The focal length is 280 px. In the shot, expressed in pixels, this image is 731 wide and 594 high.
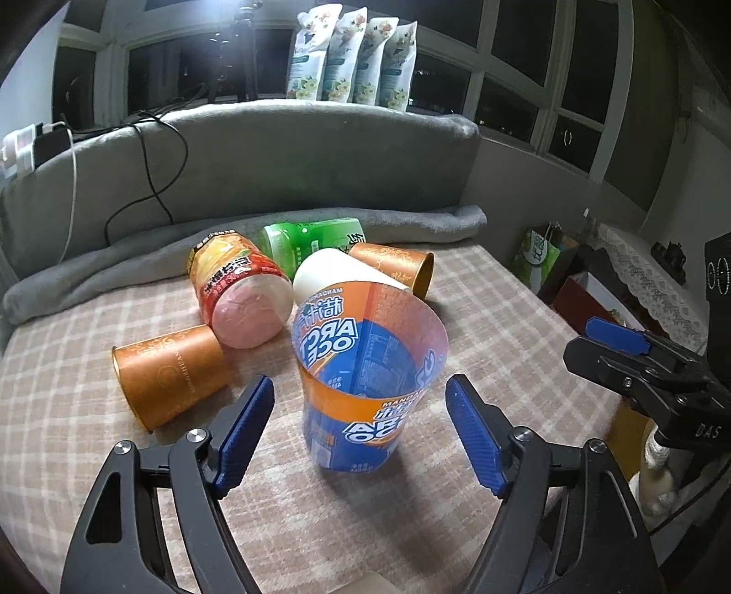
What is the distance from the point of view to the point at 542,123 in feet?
4.11

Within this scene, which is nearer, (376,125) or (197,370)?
(197,370)

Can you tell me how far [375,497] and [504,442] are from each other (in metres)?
0.14

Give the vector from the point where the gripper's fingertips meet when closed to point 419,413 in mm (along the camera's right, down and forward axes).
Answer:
(49, 57, 88)

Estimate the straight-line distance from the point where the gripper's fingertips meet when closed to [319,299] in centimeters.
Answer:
4.1

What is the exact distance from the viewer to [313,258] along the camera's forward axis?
0.25 metres

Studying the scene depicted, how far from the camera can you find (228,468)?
6.4 cm

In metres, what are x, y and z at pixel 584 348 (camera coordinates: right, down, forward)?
(0.105, 0.021, 0.100)

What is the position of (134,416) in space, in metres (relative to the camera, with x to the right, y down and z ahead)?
(-0.192, 0.096, 0.168)

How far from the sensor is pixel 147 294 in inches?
10.71

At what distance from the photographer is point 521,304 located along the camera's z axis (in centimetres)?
35.1

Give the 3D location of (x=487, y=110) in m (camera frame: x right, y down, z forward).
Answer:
(0.688, -1.047, 1.139)

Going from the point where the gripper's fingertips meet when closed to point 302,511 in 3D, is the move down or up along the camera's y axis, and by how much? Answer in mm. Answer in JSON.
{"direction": "down", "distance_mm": 104}

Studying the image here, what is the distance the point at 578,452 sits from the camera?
0.06 m

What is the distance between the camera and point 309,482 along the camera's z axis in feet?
0.54

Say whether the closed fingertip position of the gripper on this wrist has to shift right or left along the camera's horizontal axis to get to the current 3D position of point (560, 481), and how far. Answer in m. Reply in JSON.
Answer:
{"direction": "right", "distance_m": 0.061}

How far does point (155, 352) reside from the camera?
15.5 centimetres

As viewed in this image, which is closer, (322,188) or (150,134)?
(150,134)

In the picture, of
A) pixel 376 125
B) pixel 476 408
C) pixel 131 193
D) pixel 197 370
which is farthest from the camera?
pixel 376 125

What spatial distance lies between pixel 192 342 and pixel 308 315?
0.11 metres

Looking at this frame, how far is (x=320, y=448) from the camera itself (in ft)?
0.48

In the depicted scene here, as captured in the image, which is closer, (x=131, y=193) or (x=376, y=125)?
(x=131, y=193)

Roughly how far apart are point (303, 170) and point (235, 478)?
354 millimetres

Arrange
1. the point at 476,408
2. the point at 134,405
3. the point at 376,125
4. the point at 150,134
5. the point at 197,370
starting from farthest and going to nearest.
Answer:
1. the point at 376,125
2. the point at 150,134
3. the point at 197,370
4. the point at 134,405
5. the point at 476,408

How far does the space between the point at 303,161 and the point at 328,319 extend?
28.2cm

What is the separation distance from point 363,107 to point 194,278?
0.30m

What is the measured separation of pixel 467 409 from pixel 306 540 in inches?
5.64
